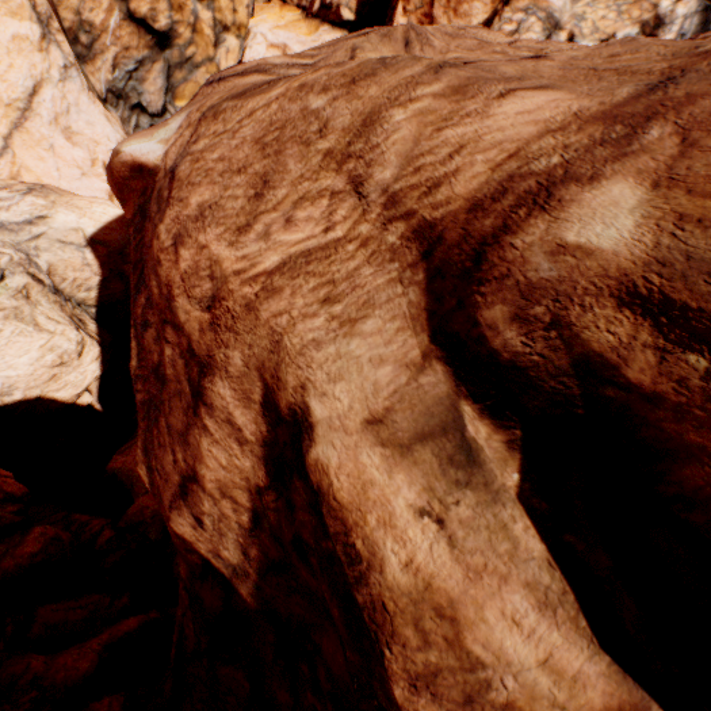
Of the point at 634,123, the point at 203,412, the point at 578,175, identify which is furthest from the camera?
the point at 203,412

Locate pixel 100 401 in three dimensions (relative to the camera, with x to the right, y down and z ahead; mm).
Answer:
(-10586, 1894, 17458)

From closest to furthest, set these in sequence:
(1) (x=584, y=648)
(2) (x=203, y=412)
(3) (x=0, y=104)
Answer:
1. (1) (x=584, y=648)
2. (2) (x=203, y=412)
3. (3) (x=0, y=104)

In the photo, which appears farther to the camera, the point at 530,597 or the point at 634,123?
the point at 634,123

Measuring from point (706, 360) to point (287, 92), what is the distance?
17.4ft

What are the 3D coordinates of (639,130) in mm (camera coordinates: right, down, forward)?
(2748, -2191, 4280)

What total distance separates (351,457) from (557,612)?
6.43 feet

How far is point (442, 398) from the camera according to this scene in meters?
4.16

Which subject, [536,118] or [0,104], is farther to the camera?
[0,104]

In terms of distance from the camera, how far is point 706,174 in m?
3.68

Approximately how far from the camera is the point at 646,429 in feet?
10.5

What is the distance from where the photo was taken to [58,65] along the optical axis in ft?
52.2

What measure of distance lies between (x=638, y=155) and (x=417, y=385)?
2.95 m

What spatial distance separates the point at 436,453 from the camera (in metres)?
3.98

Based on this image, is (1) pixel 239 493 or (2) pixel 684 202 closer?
(2) pixel 684 202

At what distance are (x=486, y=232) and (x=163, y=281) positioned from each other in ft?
13.6

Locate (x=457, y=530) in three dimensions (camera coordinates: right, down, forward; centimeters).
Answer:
(84, 145, 377)

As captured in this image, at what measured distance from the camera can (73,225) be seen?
43.7ft

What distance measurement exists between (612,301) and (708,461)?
1.17 metres

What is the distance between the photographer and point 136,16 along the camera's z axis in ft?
66.1

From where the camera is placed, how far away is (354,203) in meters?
4.83

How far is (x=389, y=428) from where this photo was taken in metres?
3.99

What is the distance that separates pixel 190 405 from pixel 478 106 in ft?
16.7
